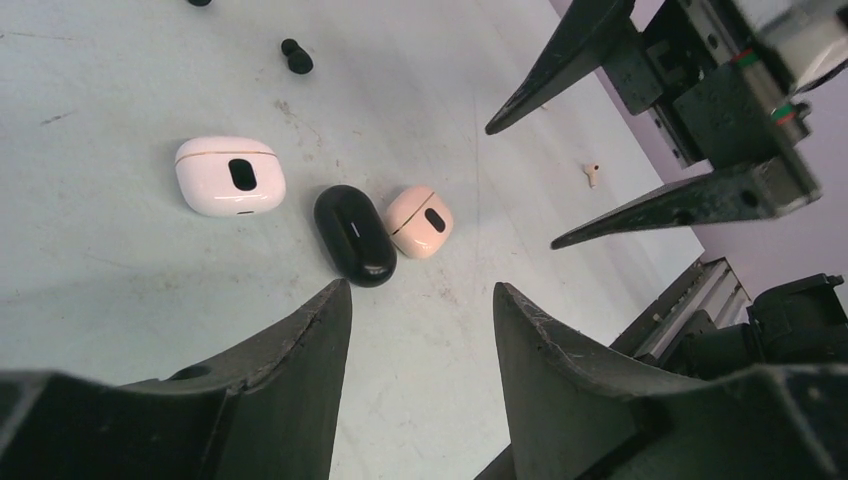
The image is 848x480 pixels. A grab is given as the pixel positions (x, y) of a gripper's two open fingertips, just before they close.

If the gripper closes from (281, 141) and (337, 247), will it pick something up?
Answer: No

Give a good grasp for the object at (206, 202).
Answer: [[154, 179], [289, 188]]

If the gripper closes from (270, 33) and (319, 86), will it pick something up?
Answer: Yes

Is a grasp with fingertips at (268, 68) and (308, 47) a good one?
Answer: Yes

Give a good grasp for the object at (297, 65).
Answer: [[271, 63], [314, 57]]

